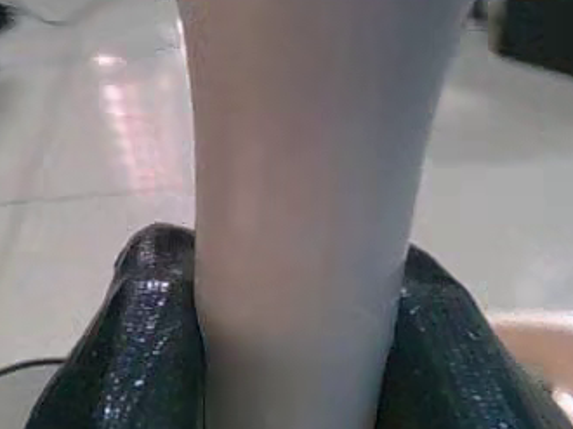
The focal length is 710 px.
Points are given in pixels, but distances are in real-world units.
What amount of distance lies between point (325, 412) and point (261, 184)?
2.6 centimetres

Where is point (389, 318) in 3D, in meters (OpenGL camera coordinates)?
(0.010, -0.010, -0.070)

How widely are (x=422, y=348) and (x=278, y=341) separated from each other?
14 mm

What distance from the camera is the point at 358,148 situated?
0.192 ft

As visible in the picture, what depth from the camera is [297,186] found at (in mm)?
59

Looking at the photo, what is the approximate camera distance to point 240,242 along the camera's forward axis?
2.50 inches

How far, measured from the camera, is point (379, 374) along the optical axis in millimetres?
73

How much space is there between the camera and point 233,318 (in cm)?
6.7

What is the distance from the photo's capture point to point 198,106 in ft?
0.20

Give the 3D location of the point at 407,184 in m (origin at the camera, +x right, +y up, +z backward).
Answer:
(0.010, 0.003, -0.063)

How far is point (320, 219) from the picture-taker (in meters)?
0.06

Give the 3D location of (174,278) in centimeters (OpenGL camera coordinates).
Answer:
(-1.1, -0.6, -6.9)

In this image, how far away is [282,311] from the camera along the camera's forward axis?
65mm

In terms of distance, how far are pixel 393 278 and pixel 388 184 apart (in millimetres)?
11

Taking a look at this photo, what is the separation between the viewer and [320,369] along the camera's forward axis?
69mm

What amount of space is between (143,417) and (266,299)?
0.02 metres
